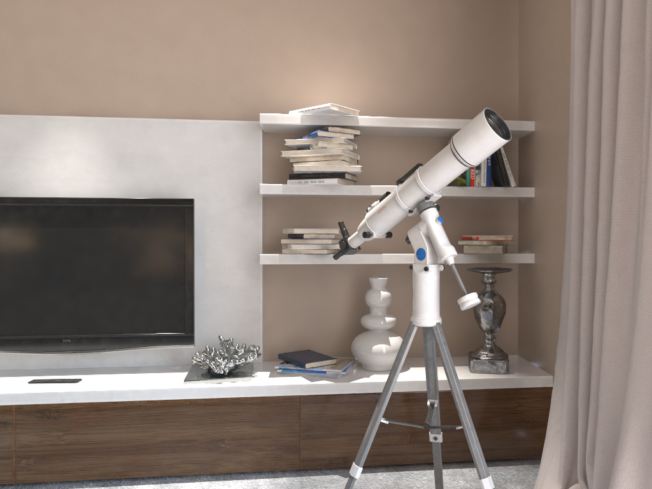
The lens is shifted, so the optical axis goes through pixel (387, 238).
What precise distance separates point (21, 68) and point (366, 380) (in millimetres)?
2204

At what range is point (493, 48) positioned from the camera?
9.74ft

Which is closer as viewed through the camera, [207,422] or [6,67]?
[207,422]

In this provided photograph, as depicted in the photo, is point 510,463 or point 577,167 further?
point 510,463

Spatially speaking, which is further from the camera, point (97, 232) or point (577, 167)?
point (97, 232)

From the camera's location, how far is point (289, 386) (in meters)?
2.40

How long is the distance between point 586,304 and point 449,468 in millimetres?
1076

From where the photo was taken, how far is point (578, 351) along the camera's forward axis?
1949 millimetres

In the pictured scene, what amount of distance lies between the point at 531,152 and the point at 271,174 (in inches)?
51.7

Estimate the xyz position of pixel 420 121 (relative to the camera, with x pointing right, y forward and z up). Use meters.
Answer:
(0.16, 2.69, 0.56)

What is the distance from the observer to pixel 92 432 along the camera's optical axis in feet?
7.55

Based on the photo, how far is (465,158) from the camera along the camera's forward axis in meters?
1.68

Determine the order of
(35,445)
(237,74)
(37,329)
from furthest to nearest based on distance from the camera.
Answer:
(237,74)
(37,329)
(35,445)

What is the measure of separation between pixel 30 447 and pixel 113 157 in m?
1.31

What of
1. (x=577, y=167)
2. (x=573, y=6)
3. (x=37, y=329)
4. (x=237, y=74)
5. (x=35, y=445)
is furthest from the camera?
(x=237, y=74)

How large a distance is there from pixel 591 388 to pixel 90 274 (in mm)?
2164

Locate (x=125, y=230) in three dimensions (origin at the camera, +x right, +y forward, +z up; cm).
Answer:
(-120, 257, 4)

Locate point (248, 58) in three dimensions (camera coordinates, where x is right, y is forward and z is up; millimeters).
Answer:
(-696, 2809, 906)

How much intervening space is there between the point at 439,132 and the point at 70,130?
1772 mm

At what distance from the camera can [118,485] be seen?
2293mm

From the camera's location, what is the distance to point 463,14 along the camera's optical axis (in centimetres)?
295

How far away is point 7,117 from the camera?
2.63m

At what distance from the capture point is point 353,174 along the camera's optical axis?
2719 millimetres
